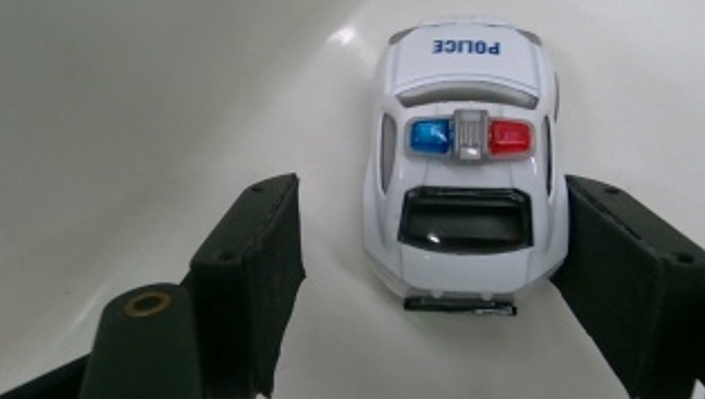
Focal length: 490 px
The distance between the camera and point x=59, y=153 comes out to 9.6 centimeters.
From where the picture was taken, point x=596, y=283 is about 8.0 centimeters away.
Comparing how far point x=279, y=209 and point x=685, y=68 are from the camera, the farther is point x=685, y=68.
Depth-wise, of point x=97, y=126 and point x=129, y=256, the nearer is point x=97, y=126.
The camera is separated from point x=472, y=279 by 8.9 centimeters.
distance from point x=59, y=153 to point x=129, y=256 is roughly 3.7 centimeters
Going straight from point x=279, y=209 to point x=97, y=126 covers 4.2 centimeters.
